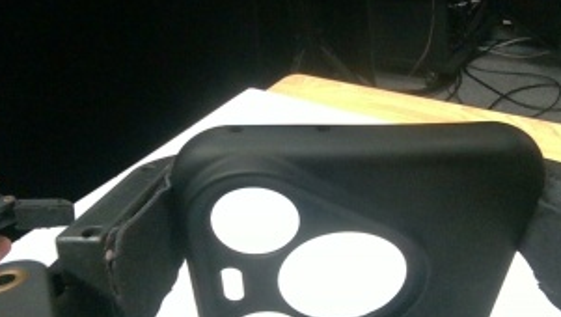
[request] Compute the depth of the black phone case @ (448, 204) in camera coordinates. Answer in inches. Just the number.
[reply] 3.2
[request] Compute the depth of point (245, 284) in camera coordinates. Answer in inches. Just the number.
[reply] 3.6
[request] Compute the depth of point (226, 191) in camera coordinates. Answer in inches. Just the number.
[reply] 3.2
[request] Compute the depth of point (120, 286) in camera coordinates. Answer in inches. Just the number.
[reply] 2.7
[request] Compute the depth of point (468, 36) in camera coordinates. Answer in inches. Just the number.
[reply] 66.3
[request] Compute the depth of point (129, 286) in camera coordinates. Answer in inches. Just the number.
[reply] 2.8
